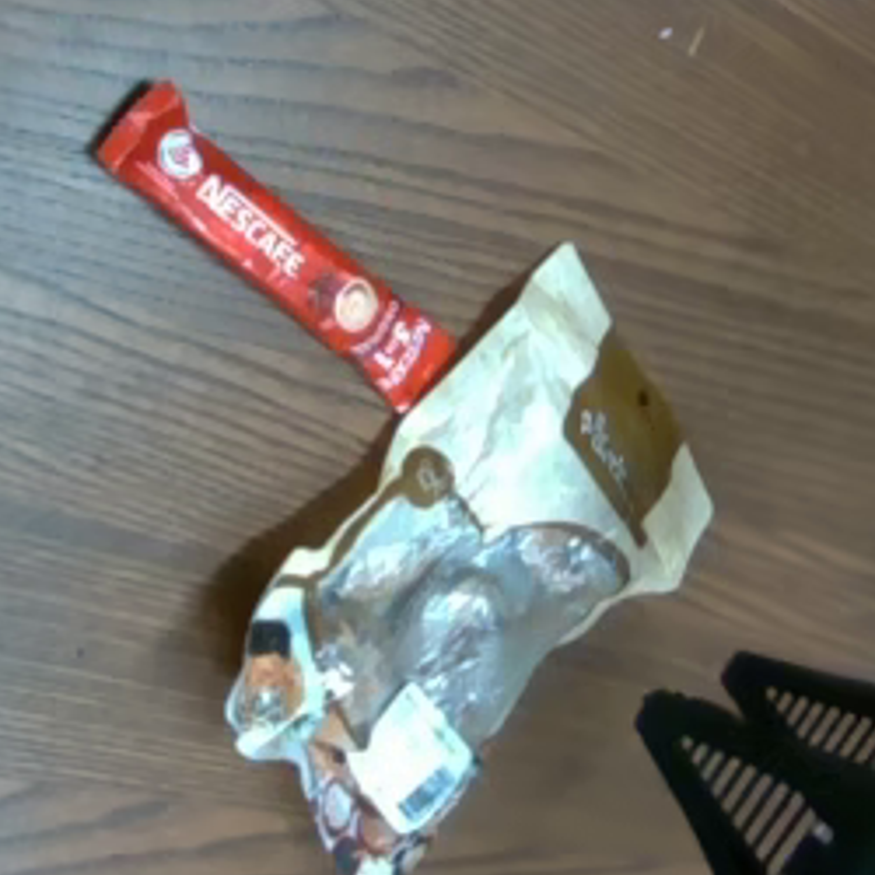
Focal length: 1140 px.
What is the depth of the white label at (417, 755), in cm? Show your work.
Real size ~ 4.0 cm
Endpoints: (372, 801), (449, 724)
Size in pixels = sqrt((449 - 372)**2 + (801 - 724)**2) = 109 px
Distance = focal length * real size / size in pixels = 1140 * 4.0 / 109 = 41.8 cm
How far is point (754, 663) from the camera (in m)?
0.409
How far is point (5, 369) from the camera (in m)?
0.361
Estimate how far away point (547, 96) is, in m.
0.440
